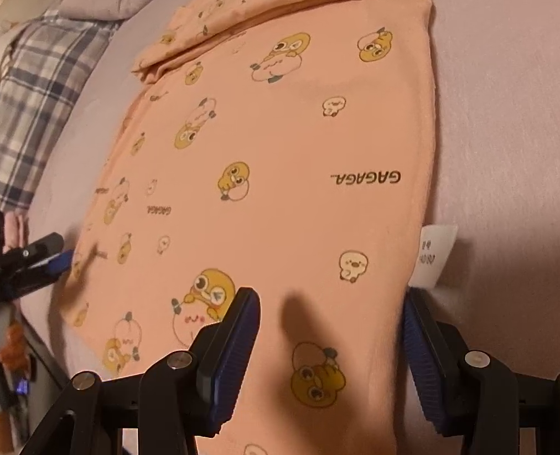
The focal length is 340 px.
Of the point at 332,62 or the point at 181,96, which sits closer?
the point at 332,62

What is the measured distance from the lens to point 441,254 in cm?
10.2

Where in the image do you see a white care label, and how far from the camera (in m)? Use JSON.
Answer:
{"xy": [436, 255], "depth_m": 0.103}

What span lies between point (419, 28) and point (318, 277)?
0.123m

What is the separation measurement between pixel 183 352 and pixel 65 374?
0.288m

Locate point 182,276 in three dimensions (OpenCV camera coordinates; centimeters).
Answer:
(-5.3, 2.6, 17.7)

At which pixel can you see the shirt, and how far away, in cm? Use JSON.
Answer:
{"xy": [278, 139], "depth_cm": 16.8}

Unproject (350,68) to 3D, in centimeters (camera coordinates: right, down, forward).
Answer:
(3.4, -8.0, 15.7)

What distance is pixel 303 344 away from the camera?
0.121m

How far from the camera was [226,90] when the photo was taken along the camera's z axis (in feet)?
0.718

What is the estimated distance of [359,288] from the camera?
0.378 feet

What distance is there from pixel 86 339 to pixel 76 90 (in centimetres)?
75.0

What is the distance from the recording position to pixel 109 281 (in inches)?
9.19

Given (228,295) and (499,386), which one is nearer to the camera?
(499,386)

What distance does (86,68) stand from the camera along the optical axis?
2.381 ft

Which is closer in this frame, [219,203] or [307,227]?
[307,227]

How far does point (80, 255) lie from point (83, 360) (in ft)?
0.341

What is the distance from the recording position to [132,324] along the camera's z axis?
0.637 ft

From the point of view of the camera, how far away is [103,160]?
37.2 centimetres
